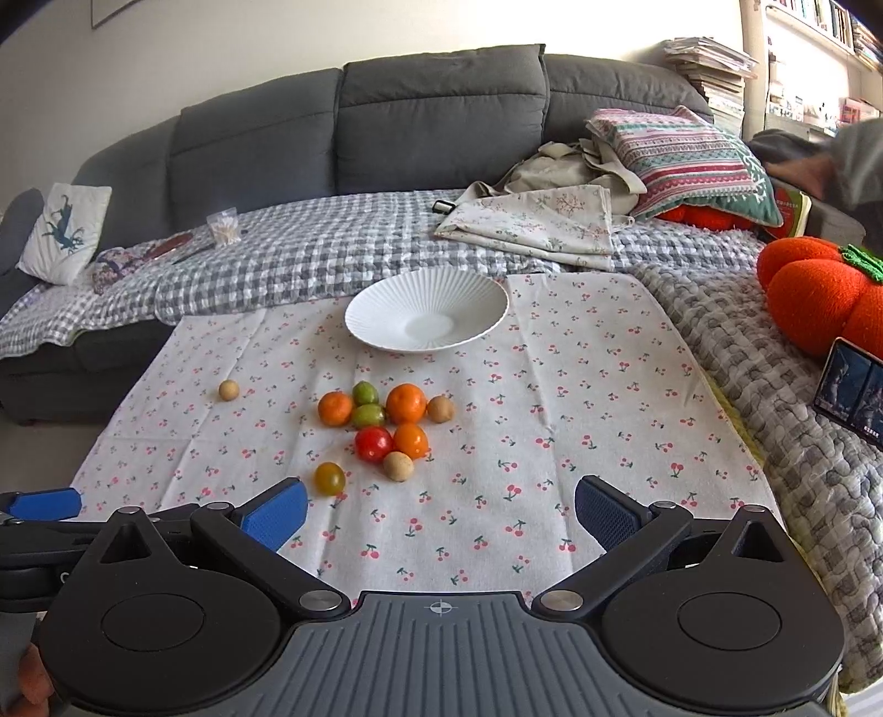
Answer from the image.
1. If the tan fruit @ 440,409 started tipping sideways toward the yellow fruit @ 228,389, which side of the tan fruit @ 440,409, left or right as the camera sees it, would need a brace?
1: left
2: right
1
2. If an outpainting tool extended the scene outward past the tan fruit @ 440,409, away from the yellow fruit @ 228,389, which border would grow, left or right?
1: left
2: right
2
